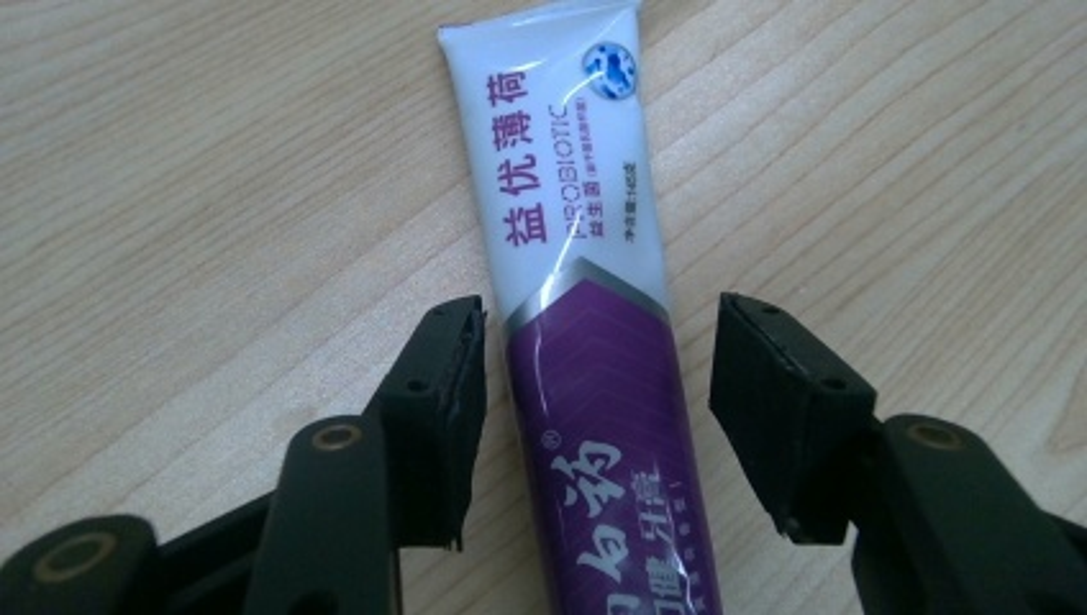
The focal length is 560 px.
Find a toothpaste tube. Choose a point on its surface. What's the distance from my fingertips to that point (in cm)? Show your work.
Where the fingertips would meet: pixel (591, 344), depth ≈ 11.4 cm
Toothpaste tube: pixel (542, 60), depth ≈ 11.5 cm
Forward = object depth - fingertip depth = 11.5 - 11.4 = 0.1 cm
Right of the fingertips ≈ -1.0 cm
Down from the fingertips ≈ -5.9 cm
Total distance = sqrt(forward^2 + right^2 + down^2) = sqrt(0.1^2 + (-1.0)^2 + (-5.9)^2) = 6.0 cm
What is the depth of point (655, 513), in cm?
8.5
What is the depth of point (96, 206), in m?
0.123
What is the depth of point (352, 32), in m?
0.130
